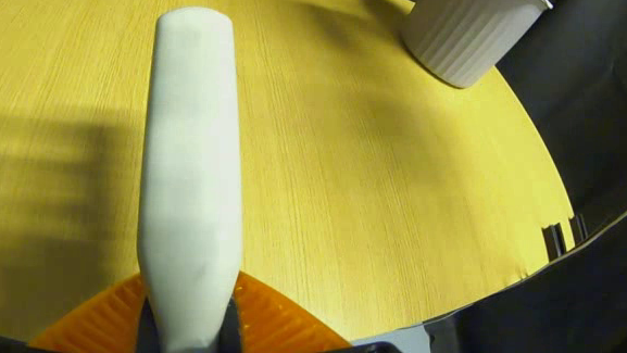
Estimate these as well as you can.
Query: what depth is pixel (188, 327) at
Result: 4.0in
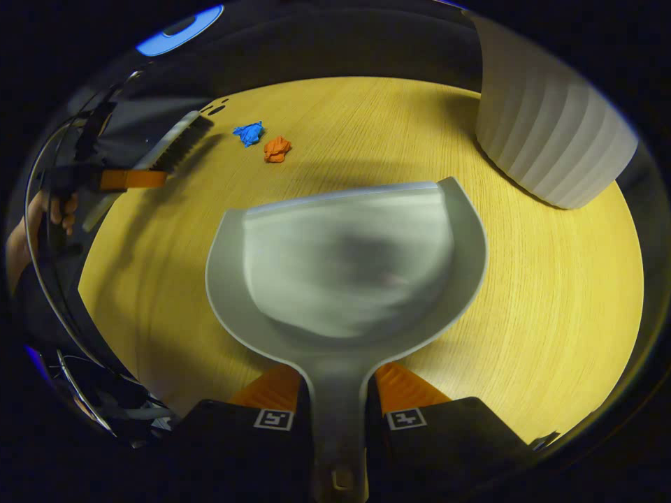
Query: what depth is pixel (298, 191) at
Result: 8.6in
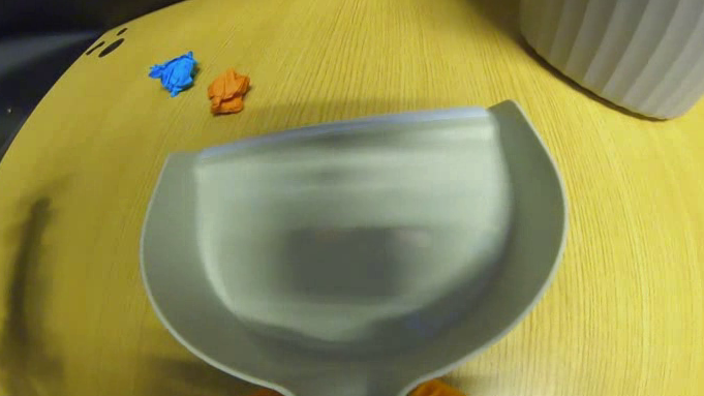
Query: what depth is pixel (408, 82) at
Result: 8.7in
